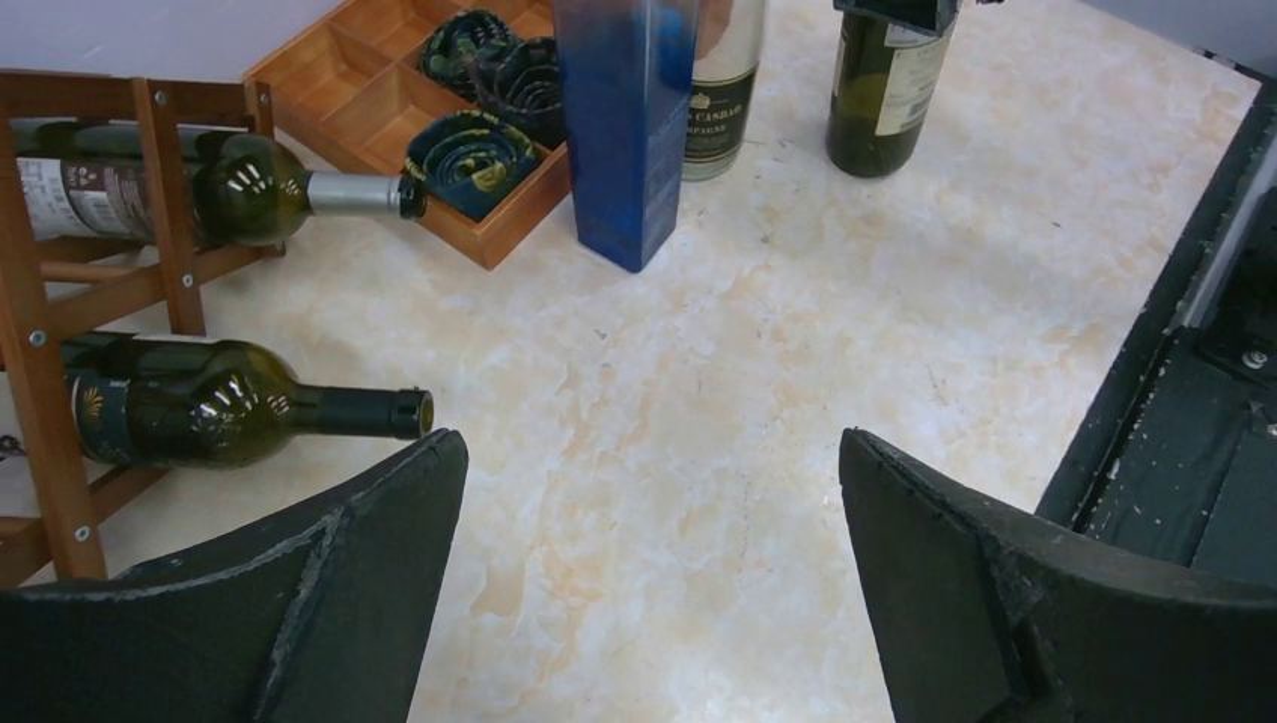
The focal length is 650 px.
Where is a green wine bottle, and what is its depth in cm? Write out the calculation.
Location: (184, 399)
Opposite edges: (242, 466), (249, 344)
Apparent size = √((249 - 242)² + (466 - 344)²) = 122 px
Real size ≈ 6.8 cm
Depth = focal length × real size / apparent size = 650 × 6.8 / 122 = 36.2 cm
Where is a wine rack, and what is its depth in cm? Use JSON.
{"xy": [125, 286], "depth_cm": 36.3}
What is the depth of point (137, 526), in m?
0.415
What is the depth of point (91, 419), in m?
0.333
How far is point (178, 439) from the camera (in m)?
0.340
